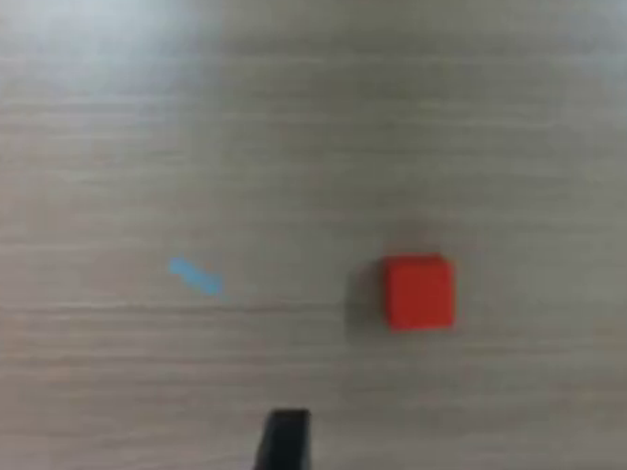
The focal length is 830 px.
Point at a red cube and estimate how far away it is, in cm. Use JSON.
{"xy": [419, 282], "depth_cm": 33.2}
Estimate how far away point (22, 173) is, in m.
0.341
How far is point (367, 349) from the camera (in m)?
0.358
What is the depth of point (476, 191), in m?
0.359
